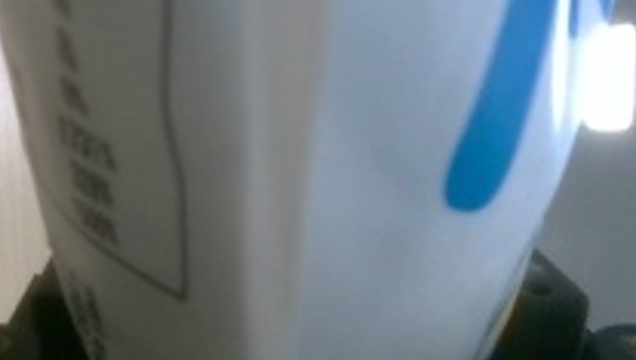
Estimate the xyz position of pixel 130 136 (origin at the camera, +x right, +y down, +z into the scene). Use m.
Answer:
(-0.013, -0.003, 0.045)

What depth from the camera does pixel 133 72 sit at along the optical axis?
0.139 ft

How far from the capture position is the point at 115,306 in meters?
0.057

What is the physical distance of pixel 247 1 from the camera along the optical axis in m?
0.039

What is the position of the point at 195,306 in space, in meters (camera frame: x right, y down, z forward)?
(-0.010, 0.010, 0.053)

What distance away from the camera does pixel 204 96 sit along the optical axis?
4.2 cm

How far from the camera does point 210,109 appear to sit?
0.043 metres

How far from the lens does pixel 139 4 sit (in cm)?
4.0

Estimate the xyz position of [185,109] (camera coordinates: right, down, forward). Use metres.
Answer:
(-0.009, -0.005, 0.043)

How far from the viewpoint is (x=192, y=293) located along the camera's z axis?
5.2 cm

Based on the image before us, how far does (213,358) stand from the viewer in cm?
5.6

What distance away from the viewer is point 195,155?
45mm
